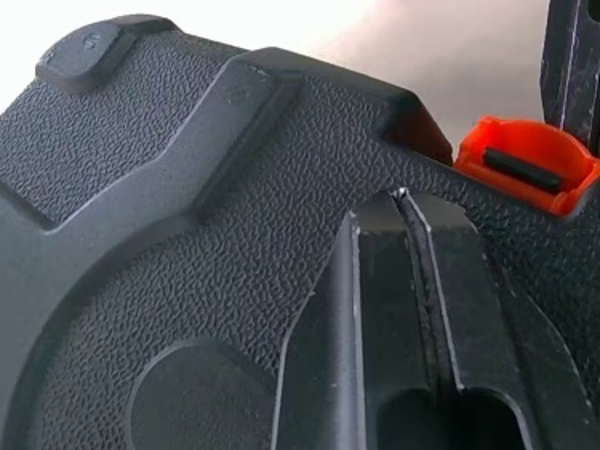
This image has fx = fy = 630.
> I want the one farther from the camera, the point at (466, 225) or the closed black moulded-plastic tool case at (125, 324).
the closed black moulded-plastic tool case at (125, 324)
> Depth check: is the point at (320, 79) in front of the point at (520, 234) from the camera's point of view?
no
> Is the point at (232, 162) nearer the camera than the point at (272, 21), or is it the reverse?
the point at (232, 162)
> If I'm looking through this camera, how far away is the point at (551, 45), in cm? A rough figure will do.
13 cm
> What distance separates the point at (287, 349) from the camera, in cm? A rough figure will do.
7 cm
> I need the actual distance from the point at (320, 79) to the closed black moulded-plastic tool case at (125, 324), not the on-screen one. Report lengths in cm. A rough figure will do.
6 cm
